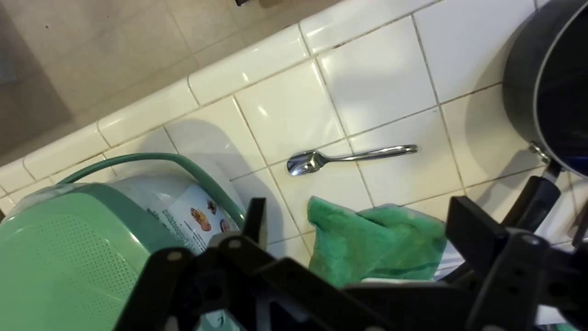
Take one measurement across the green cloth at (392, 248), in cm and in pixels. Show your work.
Actual size ≈ 17.0 cm
Endpoints: (315, 240), (442, 254)
Apparent size = √((442 - 315)² + (254 - 240)²) = 128 px
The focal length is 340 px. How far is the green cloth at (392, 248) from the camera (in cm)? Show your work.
Distance = focal length · actual size / apparent size = 340 · 17.0 / 128 = 45.2 cm
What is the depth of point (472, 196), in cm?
42.8
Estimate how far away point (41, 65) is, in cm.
156.2
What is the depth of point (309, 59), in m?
0.396
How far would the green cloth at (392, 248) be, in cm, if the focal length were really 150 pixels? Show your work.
Distance = focal length · actual size / apparent size = 150 · 17.0 / 128 = 19.9 cm
